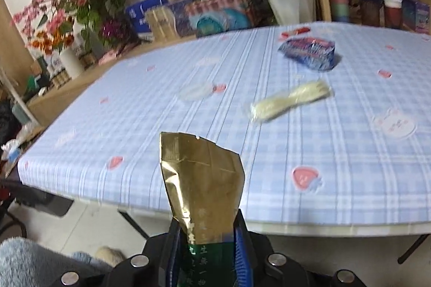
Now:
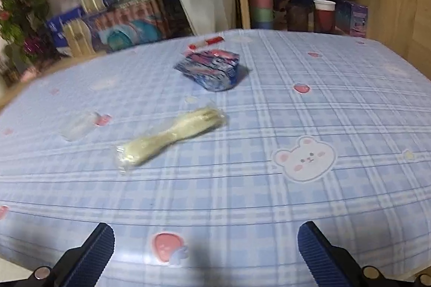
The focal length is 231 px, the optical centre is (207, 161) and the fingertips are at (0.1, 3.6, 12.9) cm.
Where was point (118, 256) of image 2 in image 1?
[261, 187]
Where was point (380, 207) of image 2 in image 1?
out of view
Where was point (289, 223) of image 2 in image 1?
[390, 165]
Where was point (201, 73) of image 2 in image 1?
[305, 55]
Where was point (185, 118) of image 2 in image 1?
[302, 88]
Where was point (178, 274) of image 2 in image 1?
[313, 199]
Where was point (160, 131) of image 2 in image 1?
[283, 96]
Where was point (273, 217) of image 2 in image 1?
[379, 160]
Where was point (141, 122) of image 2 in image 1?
[259, 90]
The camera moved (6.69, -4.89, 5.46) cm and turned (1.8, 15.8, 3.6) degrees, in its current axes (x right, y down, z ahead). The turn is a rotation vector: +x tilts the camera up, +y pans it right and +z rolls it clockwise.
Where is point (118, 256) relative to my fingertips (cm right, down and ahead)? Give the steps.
Same point in image 1: (261, 187)
Lens distortion: too large to triangulate
Depth by eye: about 17.1 cm
Right of the camera: about -7.4 cm
Down from the camera: about 8.0 cm
From the fingertips = (right, down, depth) - fingertips = (-7.4, 8.0, 17.1) - (0.1, 3.6, 12.9) = (-7.5, 4.4, 4.2) cm
Is that point where the fingertips would close? no
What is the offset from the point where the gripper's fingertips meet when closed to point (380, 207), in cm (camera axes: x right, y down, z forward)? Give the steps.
Same point in image 1: out of view, so can't triangulate
Depth by eye: about 16.0 cm
Right of the camera: about 15.5 cm
Down from the camera: about 4.1 cm
From the fingertips = (right, down, depth) - fingertips = (15.5, 4.1, 16.0) - (0.1, 3.6, 12.9) = (15.4, 0.5, 3.1) cm
Is that point where the fingertips would close? no
